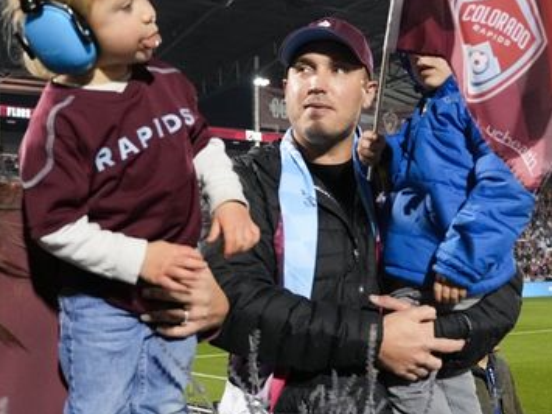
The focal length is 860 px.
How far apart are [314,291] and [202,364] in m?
13.9

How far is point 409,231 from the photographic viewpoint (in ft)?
9.52

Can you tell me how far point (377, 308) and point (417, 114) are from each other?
93cm

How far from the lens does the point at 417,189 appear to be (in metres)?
2.98

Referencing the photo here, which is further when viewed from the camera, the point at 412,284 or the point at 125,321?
the point at 412,284

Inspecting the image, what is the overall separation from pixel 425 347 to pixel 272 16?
34.7 metres

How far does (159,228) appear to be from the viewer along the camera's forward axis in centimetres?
208

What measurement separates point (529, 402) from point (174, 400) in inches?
437

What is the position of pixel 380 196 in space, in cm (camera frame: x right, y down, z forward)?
(36, -4, 309)

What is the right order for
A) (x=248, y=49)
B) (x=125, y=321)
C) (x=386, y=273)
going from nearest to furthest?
(x=125, y=321), (x=386, y=273), (x=248, y=49)

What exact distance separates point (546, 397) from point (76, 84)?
11.7 m

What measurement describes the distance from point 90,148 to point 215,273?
602 mm

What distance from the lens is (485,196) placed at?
2.85 m

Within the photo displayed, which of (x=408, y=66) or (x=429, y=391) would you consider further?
(x=408, y=66)

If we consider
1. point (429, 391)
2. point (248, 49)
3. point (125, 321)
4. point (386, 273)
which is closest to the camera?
point (125, 321)

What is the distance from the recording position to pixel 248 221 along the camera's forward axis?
7.05 feet

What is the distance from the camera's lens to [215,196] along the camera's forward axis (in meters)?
2.21

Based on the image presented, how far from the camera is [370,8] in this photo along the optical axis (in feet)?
121

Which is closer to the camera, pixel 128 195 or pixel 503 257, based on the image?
pixel 128 195

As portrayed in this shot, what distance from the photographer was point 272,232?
2589 millimetres

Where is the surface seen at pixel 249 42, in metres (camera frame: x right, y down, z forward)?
(-1.23, -7.41, 39.00)

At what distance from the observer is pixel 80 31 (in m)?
2.05

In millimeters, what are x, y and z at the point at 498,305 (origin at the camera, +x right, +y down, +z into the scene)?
(688, 308, 2735)
